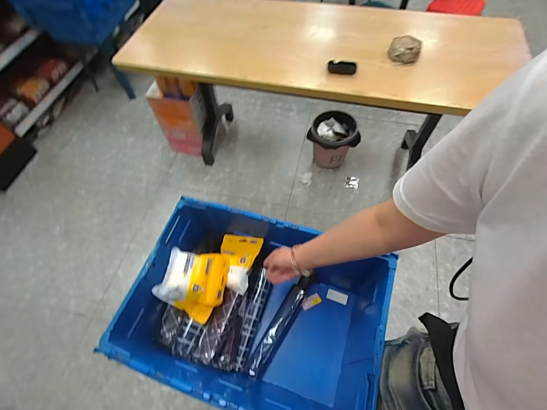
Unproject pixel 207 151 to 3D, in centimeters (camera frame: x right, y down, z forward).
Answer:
(-39.7, -32.1, 170.5)

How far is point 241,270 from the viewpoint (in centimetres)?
76.3

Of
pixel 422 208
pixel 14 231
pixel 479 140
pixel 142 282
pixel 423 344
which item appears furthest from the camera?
pixel 14 231

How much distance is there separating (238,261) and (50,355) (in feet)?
3.88

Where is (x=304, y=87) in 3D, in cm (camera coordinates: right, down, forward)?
(11.2, -42.7, 102.3)

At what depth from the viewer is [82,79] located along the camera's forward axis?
1.82 metres

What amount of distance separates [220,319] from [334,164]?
1.18 meters

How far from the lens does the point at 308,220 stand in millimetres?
1553

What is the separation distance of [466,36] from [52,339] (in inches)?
88.72

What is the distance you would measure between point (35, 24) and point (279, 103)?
53.01 inches

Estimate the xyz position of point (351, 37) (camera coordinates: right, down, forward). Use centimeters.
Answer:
(32.1, -68.7, 115.7)

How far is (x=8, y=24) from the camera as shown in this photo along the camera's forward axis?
1.38 meters

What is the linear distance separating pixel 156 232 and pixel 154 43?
90.6cm

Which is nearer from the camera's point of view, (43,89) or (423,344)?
(423,344)

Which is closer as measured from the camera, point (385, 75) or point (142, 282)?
point (142, 282)

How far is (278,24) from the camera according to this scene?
1.20m

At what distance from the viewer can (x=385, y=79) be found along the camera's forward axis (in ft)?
3.36

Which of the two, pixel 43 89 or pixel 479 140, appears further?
pixel 43 89

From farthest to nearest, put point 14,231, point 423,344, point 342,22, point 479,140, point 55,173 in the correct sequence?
point 55,173 > point 14,231 > point 342,22 > point 423,344 > point 479,140

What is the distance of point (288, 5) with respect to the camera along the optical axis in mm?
1243

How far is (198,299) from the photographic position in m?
0.72

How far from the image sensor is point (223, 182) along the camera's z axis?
5.451 ft

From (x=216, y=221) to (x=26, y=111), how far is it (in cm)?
162.0
